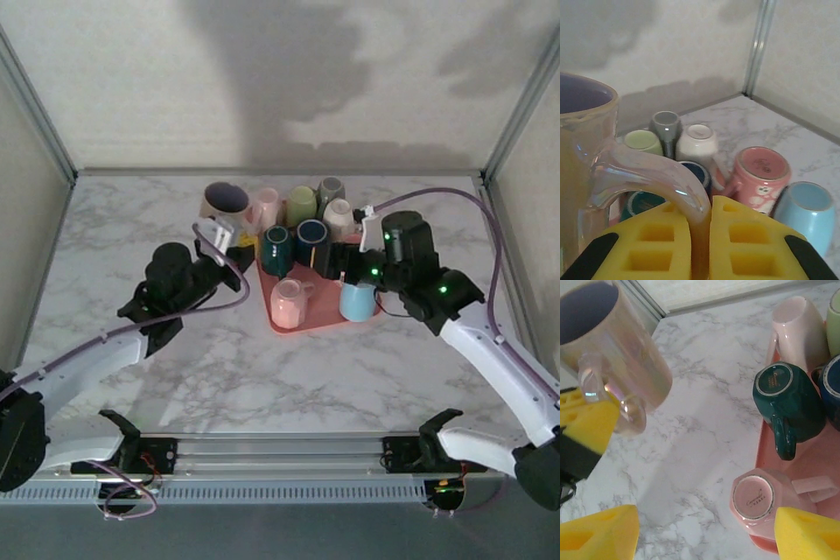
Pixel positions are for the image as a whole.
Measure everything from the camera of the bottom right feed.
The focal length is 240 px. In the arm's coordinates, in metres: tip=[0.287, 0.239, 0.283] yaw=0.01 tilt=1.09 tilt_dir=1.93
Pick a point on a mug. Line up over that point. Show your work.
Mug: pixel (604, 347)
Going straight down, the gripper lands at: (827, 555)
Offset right in the picture ≈ -0.082 m
Offset up in the picture ≈ 0.132 m
Picture right, in the arm's axes = (cos(yaw), sin(yaw)) = (cos(0.01), sin(0.01)) = (1.000, 0.010)
Picture up, in the arm's axes = (-sin(yaw), cos(yaw)) = (-0.010, 1.000)
Move = offset right × picture right + offset up × picture up = -0.082 × (1.000, 0.010) + 0.132 × (-0.010, 1.000) = (-0.083, 0.131) m
Target = tip + move = (0.287, 0.239) + (-0.083, 0.131) = (0.204, 0.370) m
Length of the move = √((-0.083)² + 0.131²) = 0.155 m
Lined up to begin with (within 0.02 m)? 0.155 ≥ 0.02, so no
